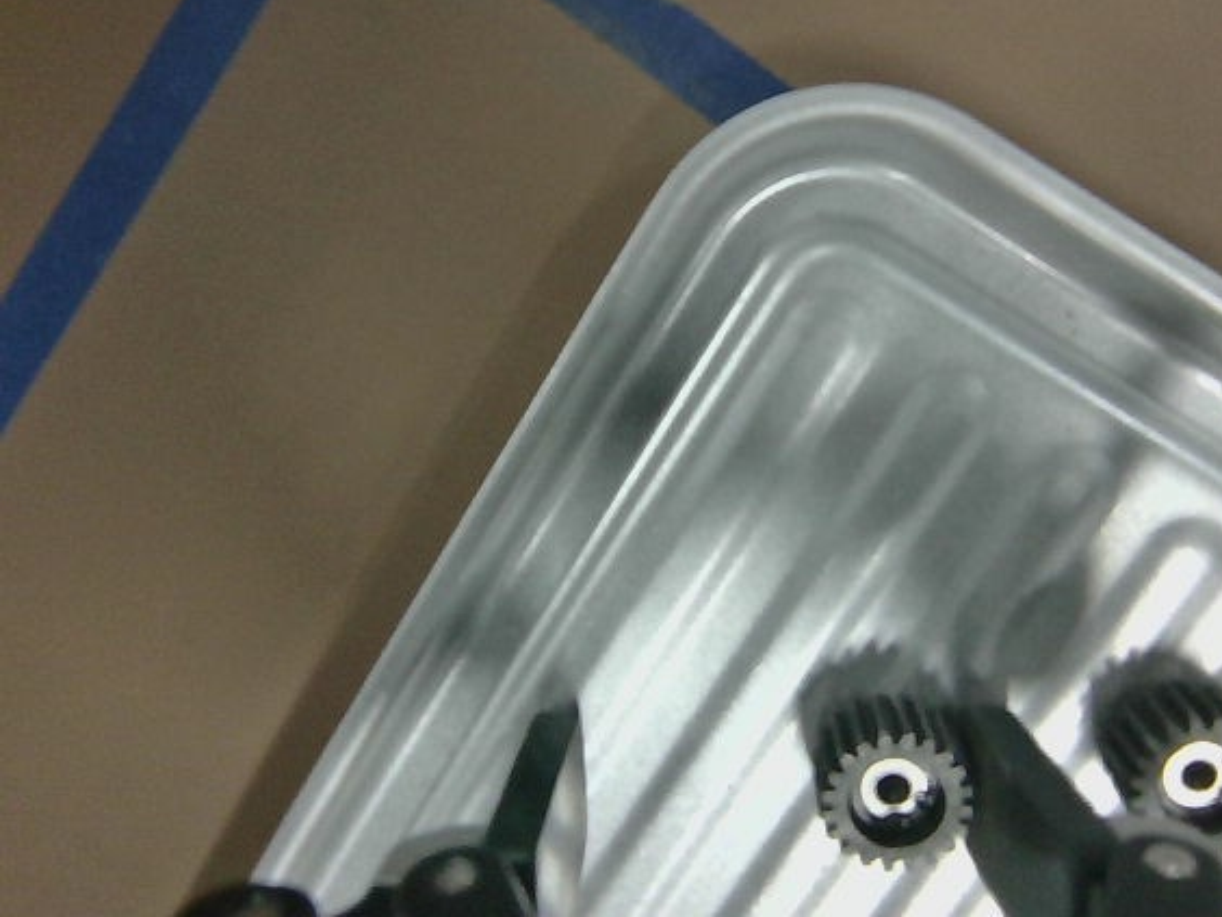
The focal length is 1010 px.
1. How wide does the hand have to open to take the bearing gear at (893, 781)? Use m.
around 0.020m
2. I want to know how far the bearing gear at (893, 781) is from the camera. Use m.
around 0.141m
